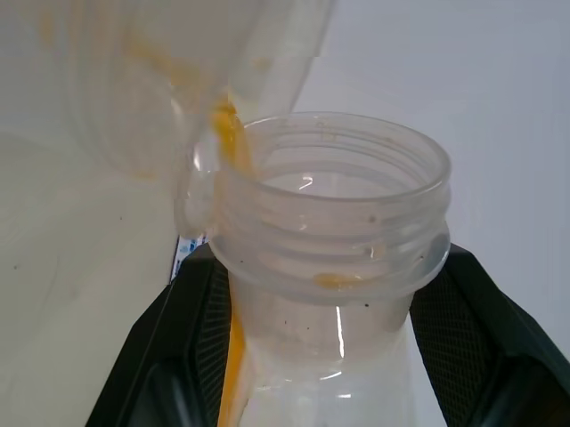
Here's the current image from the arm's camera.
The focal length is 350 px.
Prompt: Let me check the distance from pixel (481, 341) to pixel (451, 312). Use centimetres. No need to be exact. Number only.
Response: 1

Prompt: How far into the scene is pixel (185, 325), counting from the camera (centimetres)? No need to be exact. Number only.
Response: 6

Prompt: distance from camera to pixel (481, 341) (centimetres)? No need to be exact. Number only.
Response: 6

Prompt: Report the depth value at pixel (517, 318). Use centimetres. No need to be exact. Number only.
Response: 6

